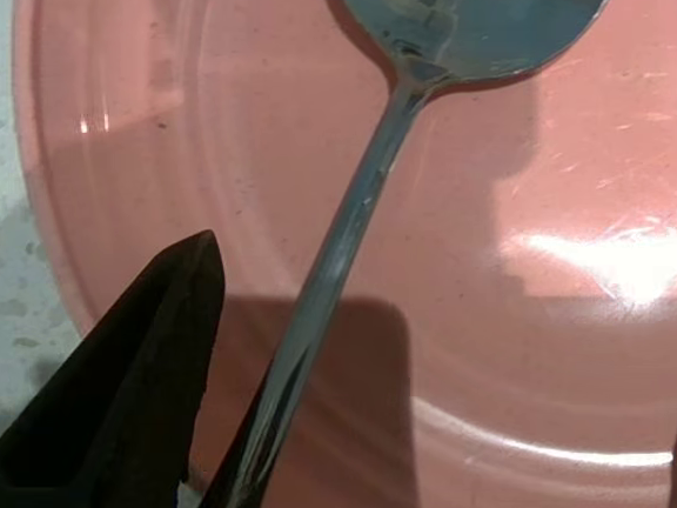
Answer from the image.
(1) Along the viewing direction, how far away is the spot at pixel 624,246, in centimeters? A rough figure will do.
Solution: Close to 13cm.
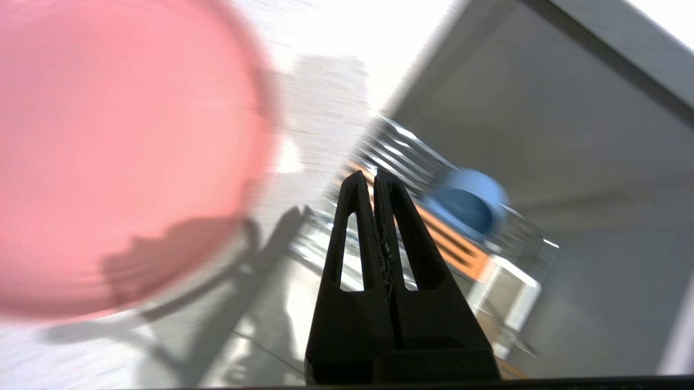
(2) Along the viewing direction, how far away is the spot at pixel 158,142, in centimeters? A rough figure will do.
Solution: Close to 21cm.
